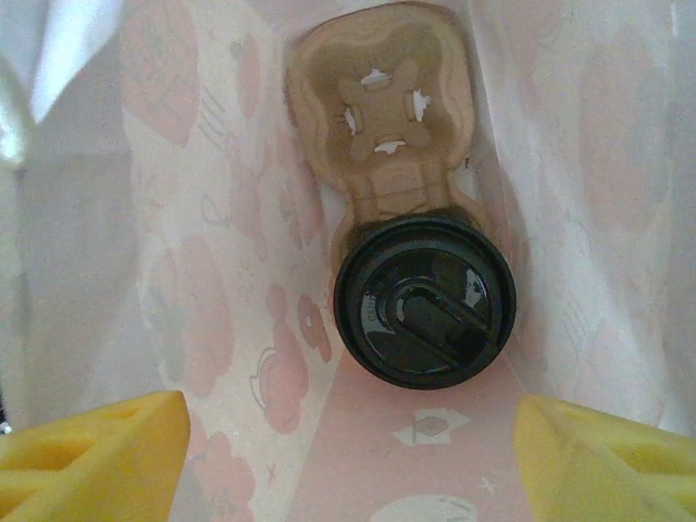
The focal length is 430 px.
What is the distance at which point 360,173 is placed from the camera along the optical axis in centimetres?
27.7

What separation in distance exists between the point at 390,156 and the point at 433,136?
3.0 centimetres

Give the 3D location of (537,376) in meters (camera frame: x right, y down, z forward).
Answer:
(0.091, 0.055, 0.202)

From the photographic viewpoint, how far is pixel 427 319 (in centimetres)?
19.7

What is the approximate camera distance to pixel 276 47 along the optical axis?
23.8 cm

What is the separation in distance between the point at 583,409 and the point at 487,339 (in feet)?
0.376

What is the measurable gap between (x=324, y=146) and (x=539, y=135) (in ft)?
0.440

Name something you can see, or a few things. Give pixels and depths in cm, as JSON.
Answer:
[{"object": "coffee lid", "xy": [424, 301], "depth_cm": 19.6}, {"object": "cup carrier", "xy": [381, 109], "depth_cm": 30.0}]

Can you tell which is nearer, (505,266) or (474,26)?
(505,266)

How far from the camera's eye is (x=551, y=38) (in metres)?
0.147

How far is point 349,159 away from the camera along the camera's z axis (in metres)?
0.291

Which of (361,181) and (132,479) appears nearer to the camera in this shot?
(132,479)

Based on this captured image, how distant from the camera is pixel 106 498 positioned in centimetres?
6.5

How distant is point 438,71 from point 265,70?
10.4 cm

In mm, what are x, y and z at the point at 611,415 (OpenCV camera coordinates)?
(50, 29, 79)

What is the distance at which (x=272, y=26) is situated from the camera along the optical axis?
22.8cm

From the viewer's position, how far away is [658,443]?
0.070 meters

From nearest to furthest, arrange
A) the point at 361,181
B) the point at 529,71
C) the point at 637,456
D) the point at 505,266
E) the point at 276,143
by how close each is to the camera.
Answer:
the point at 637,456 < the point at 529,71 < the point at 505,266 < the point at 276,143 < the point at 361,181
